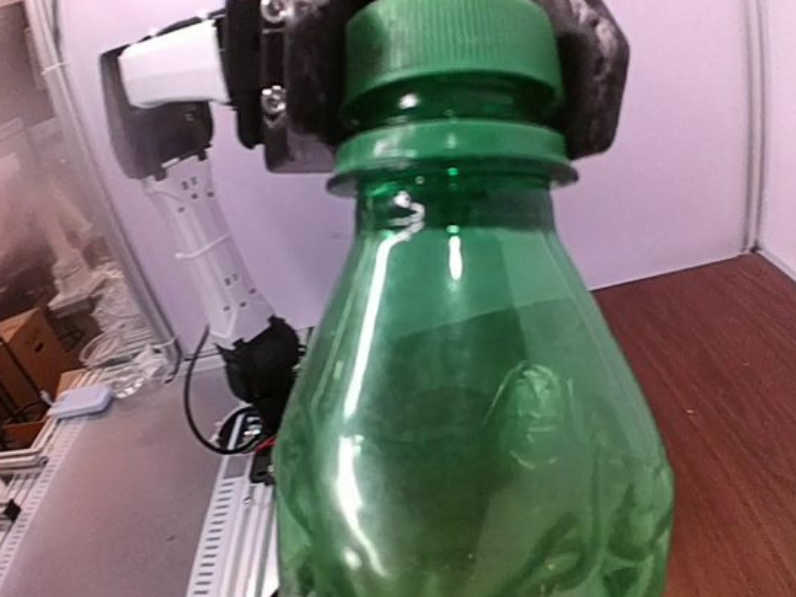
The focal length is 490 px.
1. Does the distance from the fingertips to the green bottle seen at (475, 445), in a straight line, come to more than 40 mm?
yes
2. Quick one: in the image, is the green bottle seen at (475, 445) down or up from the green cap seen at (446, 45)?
down
